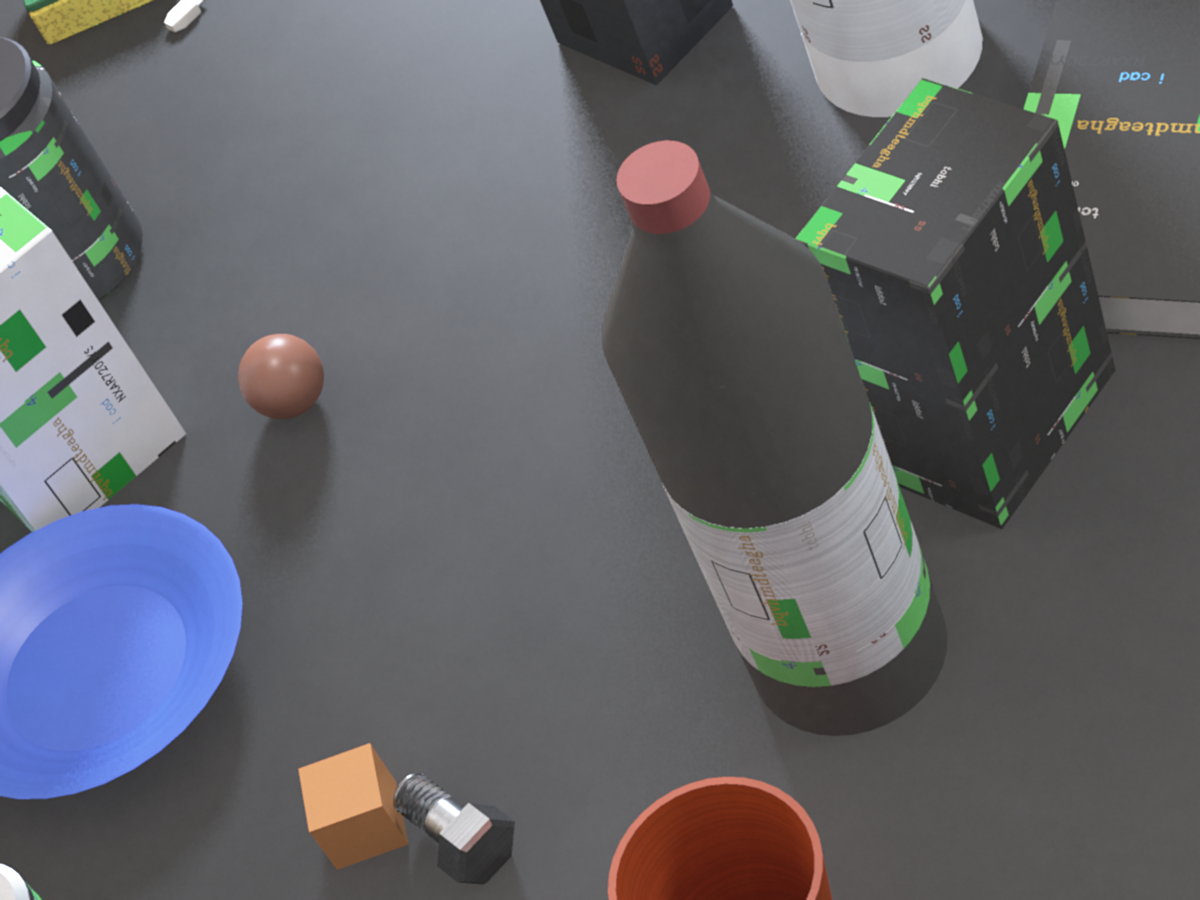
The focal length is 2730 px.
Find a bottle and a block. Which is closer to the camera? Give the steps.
Bottle: pixel (769, 452), depth ~ 101.8 cm
Block: pixel (352, 806), depth ~ 117.9 cm
Compare the depths: 101.8 < 117.9
Answer: bottle
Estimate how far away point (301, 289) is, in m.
1.433
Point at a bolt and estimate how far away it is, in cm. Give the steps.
Location: (457, 829)
Edges: (399, 784), (502, 864)
Size in pixels = sqrt((502 - 399)**2 + (864 - 784)**2) = 130 px
True size ~ 5.8 cm
Distance = focal length * true size / size in pixels = 2730 * 5.8 / 130 = 121.8 cm
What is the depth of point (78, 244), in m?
1.436
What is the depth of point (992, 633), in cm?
117.9
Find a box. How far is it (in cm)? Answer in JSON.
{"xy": [966, 296], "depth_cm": 111.0}
